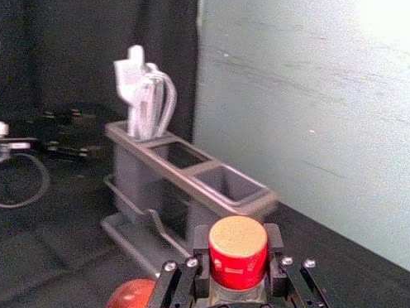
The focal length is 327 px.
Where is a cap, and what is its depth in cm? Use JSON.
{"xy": [238, 248], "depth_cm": 12.9}
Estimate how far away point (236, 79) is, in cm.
99.1
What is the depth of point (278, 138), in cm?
93.8
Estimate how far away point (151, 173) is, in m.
0.409
